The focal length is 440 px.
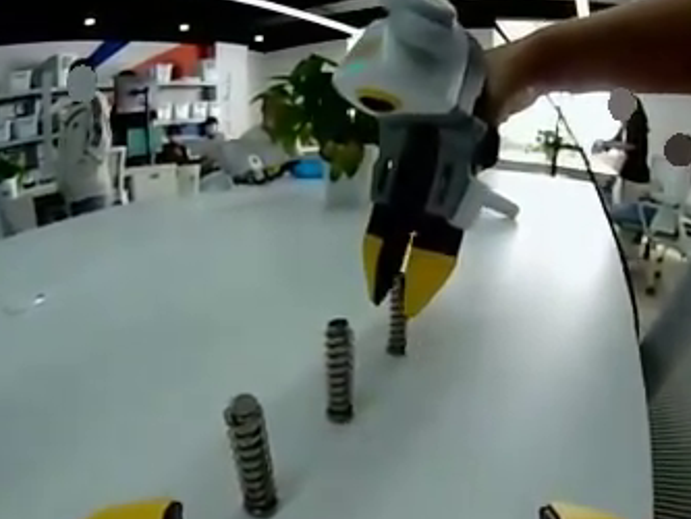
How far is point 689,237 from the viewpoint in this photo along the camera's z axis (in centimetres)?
329.2

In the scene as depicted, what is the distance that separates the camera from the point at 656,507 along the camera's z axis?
152 mm

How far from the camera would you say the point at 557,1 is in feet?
14.692

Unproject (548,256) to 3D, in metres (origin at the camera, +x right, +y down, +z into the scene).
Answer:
(0.277, -0.009, 0.558)

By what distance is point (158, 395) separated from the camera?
10.23 inches

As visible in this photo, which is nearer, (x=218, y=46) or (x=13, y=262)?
(x=13, y=262)

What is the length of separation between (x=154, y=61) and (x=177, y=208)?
5616 mm

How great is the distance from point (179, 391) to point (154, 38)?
6274 millimetres

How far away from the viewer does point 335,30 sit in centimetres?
606.6

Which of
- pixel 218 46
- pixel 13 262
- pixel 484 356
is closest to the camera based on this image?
pixel 484 356

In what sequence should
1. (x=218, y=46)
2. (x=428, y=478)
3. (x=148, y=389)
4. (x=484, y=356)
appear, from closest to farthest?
(x=428, y=478) → (x=148, y=389) → (x=484, y=356) → (x=218, y=46)

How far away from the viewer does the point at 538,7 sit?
15.202 feet

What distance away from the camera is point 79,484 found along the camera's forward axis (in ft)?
0.575

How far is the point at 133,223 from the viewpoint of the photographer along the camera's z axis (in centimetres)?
87.0

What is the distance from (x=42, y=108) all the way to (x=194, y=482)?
5487mm

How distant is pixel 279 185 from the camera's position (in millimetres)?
1338

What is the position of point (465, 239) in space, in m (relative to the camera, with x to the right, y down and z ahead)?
(0.178, -0.031, 0.638)

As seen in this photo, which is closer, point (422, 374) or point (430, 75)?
point (430, 75)

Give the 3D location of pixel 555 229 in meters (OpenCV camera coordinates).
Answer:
(0.376, -0.061, 0.731)

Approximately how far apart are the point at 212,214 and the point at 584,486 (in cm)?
83.5

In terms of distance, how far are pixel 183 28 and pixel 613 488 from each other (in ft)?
21.919

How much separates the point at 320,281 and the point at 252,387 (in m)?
0.207

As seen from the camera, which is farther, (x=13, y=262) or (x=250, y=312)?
(x=13, y=262)
